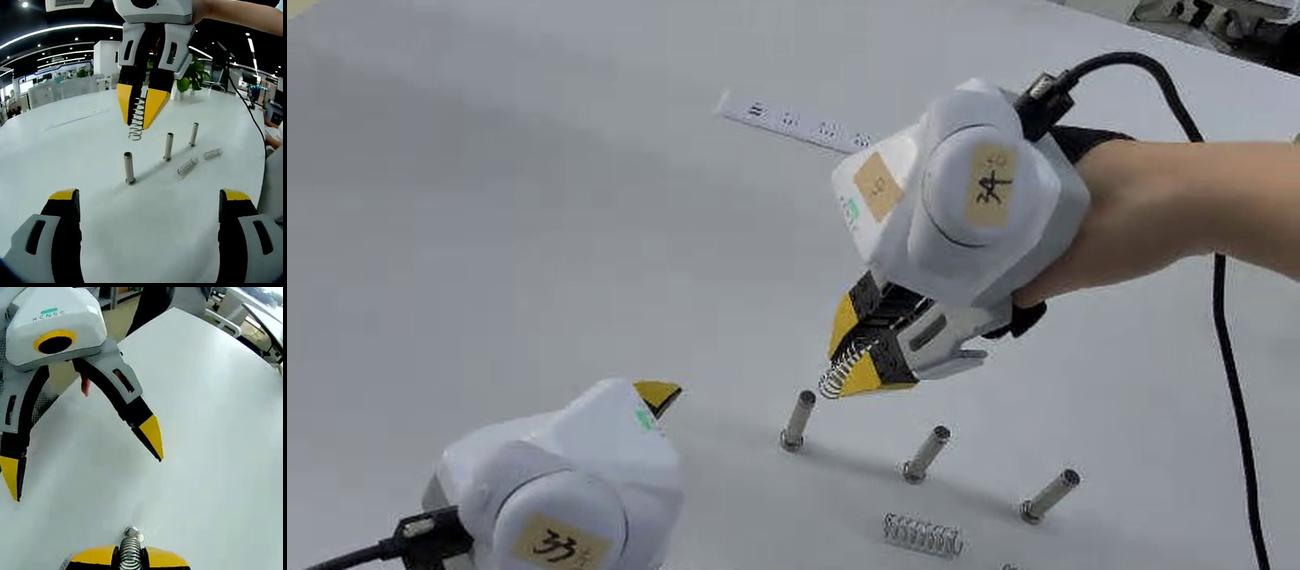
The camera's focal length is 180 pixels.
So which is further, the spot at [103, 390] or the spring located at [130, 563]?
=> the spot at [103, 390]
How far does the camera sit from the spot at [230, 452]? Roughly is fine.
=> 28 centimetres
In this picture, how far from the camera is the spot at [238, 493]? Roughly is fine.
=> 25 centimetres
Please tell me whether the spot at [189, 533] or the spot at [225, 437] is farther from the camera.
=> the spot at [225, 437]
